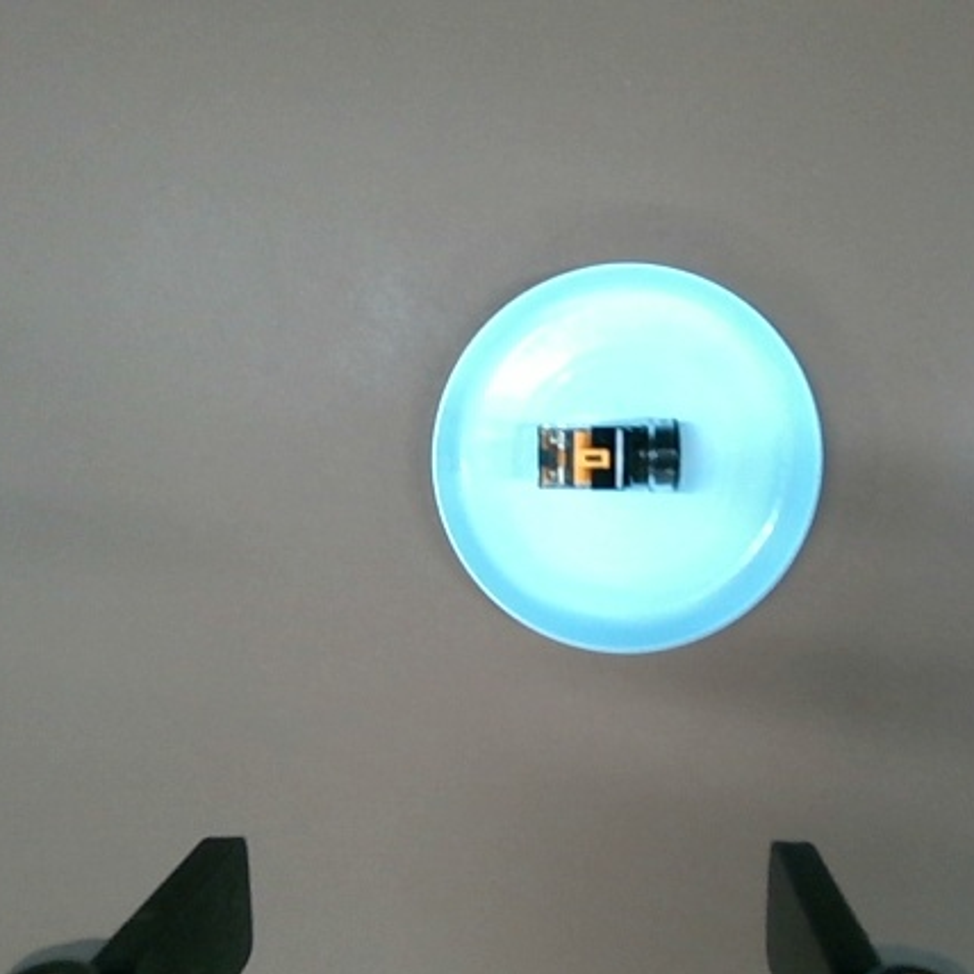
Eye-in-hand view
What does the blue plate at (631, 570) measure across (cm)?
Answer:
~18.5cm
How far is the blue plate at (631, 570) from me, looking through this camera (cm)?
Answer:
~44.4cm
